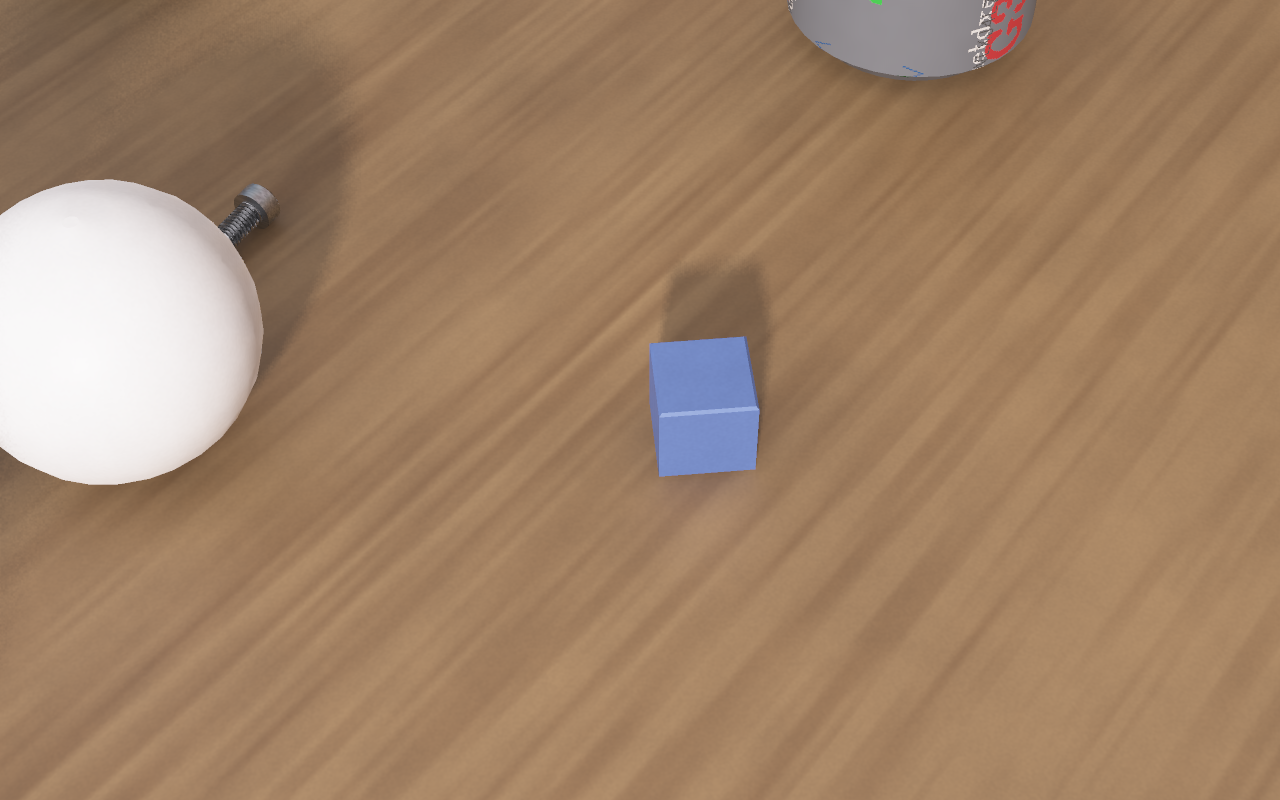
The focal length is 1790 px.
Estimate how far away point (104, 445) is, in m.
0.316
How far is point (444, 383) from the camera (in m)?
0.364
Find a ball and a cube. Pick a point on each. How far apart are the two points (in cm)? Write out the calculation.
Ball: pixel (120, 332), depth ≈ 30.8 cm
Cube: pixel (703, 406), depth ≈ 33.4 cm
Difference across the image ≈ 10.2 cm
Depth difference = 33.4 - 30.8 = 2.6 cm
Straight-line distance = √(difference across the image² + depth difference²) = √(10.2² + 2.6²) = 10.5 cm
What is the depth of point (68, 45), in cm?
43.6
